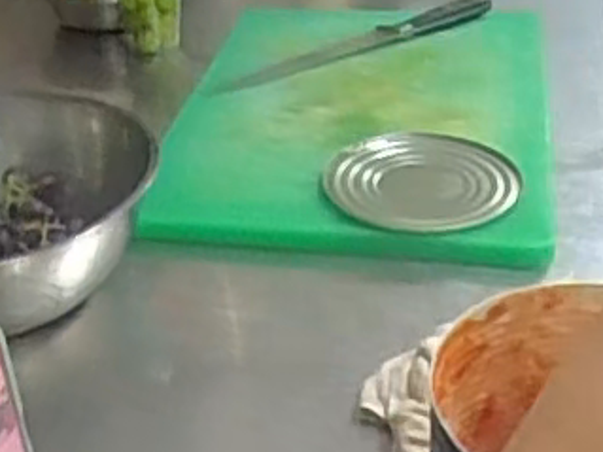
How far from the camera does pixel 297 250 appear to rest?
2.647ft

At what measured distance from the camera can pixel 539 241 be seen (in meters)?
0.789

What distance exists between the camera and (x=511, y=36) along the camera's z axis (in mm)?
1100

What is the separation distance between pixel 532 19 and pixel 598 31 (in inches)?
3.80

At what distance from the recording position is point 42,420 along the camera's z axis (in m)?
0.683

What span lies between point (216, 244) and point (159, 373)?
5.09 inches

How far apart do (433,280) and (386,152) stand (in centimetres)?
14.5

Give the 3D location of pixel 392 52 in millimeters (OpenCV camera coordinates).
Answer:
(92, -177, 1082)

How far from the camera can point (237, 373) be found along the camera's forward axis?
715 millimetres

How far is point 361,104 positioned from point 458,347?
52.0cm

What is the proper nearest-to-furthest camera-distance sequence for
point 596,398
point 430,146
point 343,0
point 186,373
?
point 596,398 → point 186,373 → point 430,146 → point 343,0

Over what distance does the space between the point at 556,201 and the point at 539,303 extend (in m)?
0.336

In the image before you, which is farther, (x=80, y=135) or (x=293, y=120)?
(x=293, y=120)

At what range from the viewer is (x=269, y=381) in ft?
2.316

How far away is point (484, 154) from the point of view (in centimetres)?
88.3

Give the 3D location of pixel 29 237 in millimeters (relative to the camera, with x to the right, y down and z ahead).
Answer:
(-200, 9, 766)

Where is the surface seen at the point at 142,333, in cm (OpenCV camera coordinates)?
(-11.3, 7.7, 75.5)

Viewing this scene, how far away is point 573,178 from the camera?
0.889 metres

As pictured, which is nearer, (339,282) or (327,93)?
(339,282)

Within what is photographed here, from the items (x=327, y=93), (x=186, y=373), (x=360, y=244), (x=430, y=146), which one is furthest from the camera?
(x=327, y=93)

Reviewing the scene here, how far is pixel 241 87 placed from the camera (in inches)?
40.88

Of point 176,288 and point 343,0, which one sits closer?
point 176,288

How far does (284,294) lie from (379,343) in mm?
80
